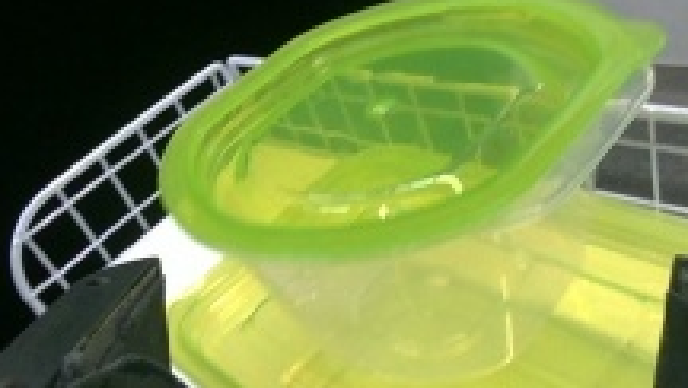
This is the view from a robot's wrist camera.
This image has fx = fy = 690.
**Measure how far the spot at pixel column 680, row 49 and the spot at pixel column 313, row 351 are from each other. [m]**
The straight-line distance between the spot at pixel column 680, row 49 and the spot at pixel column 313, row 351 is 1.804 m.

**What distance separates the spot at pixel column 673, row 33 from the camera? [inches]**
Relative to the camera, the spot at pixel column 673, row 33 sits at a depth of 67.9 in.

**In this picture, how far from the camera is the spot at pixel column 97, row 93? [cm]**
Looking through the camera, the spot at pixel column 97, row 93 is about 120.2 cm away.

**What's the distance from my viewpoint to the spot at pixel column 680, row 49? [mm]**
In camera coordinates, the spot at pixel column 680, row 49 has a depth of 1738 mm.

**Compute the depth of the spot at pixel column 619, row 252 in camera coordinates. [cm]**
From where the picture was taken, the spot at pixel column 619, row 252 is about 18.4 cm away.

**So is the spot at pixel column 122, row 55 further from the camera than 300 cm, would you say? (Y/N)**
N

